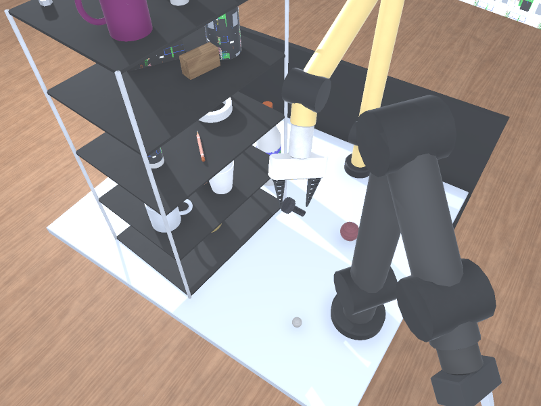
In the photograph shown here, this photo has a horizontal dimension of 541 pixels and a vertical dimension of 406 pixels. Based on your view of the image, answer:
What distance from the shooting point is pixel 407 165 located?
68.4 cm

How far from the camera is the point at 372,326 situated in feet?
3.687

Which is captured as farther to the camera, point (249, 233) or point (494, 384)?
point (249, 233)

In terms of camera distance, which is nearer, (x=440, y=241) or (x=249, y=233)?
(x=440, y=241)

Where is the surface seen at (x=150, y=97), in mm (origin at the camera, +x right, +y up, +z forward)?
(-247, 218, 929)

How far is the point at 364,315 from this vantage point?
1094 mm

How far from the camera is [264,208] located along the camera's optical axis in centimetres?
141.1

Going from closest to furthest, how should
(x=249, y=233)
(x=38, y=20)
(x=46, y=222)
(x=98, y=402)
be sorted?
(x=38, y=20) → (x=249, y=233) → (x=98, y=402) → (x=46, y=222)

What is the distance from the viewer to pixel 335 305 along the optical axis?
1162 mm

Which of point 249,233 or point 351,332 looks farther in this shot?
point 249,233

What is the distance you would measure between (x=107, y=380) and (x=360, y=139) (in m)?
1.585

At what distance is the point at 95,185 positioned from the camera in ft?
8.266

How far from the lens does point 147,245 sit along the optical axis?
1330mm

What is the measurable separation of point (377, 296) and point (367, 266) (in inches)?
4.56

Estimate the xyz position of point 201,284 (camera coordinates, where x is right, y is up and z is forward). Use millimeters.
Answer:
(-191, -225, 1242)

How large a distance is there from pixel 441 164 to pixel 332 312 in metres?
0.628

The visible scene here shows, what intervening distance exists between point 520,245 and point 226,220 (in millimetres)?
1598

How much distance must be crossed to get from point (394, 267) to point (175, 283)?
0.615 m

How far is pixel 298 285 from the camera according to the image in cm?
124.2

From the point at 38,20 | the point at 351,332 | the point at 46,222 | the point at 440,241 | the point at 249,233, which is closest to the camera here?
the point at 440,241

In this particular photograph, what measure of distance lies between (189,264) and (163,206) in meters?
0.358

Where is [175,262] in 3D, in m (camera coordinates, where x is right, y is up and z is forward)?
(-0.272, -0.169, 1.290)

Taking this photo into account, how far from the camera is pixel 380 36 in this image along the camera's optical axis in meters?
1.151
